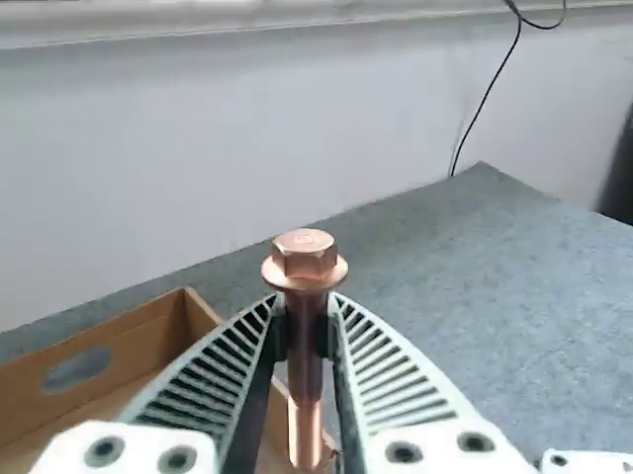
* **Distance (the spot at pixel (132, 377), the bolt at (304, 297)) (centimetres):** 27.4
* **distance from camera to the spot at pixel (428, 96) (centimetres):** 56.3
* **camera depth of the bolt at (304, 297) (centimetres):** 10.7
